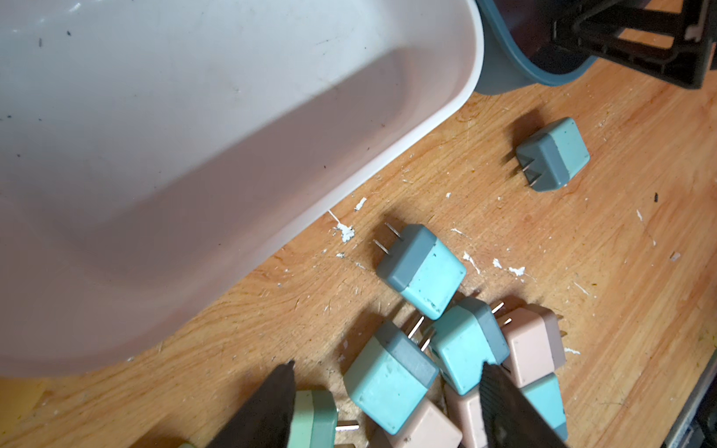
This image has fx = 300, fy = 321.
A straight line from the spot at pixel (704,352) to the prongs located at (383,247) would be 393 millimetres long.
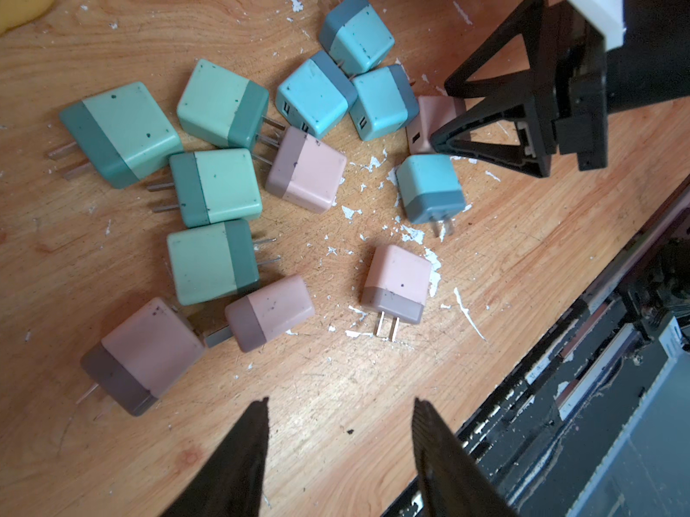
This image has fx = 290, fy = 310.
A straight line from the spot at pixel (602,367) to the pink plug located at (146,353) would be 408 millimetres long.
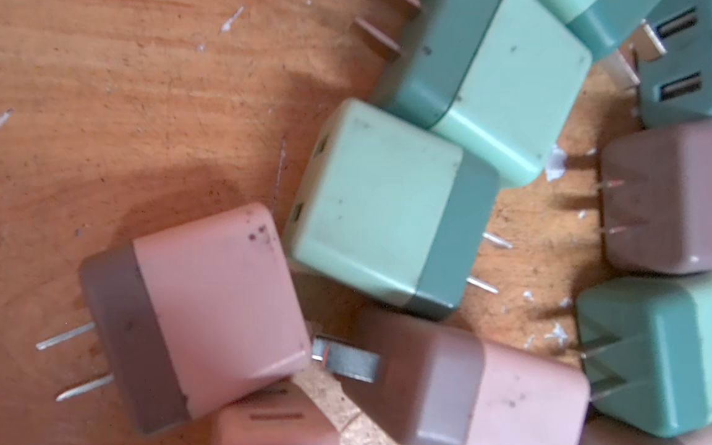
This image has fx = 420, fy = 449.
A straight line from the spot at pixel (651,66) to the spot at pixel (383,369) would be 113 millimetres long.
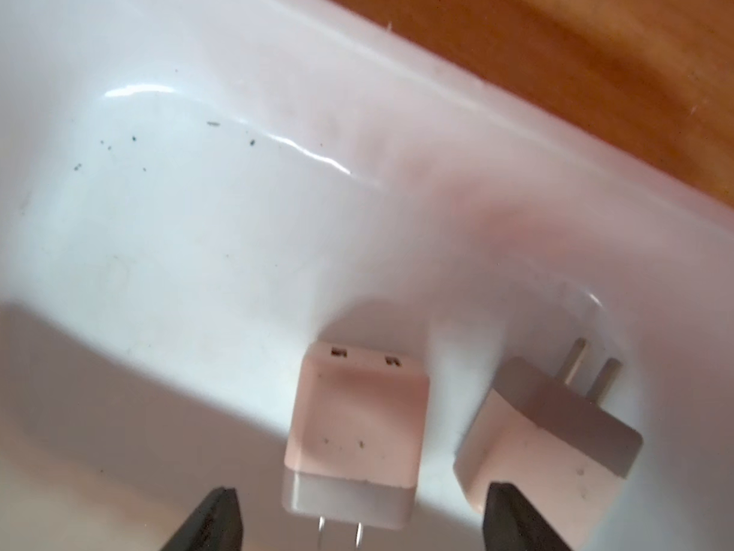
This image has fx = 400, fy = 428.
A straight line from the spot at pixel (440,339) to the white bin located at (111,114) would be 135 millimetres long.
